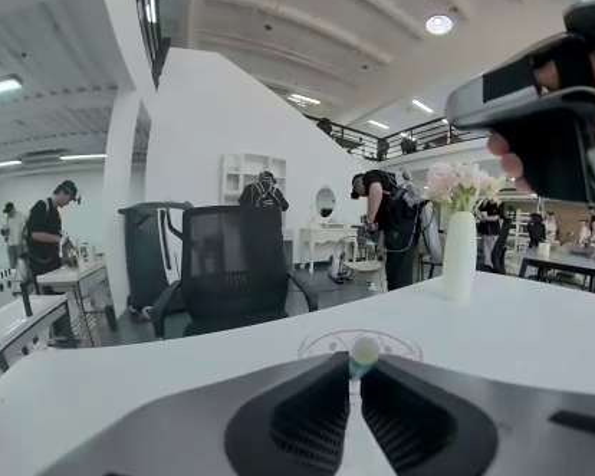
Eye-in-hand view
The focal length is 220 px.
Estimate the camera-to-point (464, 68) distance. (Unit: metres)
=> 3.884
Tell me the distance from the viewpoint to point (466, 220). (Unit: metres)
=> 0.389
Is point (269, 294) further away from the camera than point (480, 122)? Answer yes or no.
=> yes
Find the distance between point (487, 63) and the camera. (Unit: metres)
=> 3.290
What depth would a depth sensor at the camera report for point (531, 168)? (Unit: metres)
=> 0.100
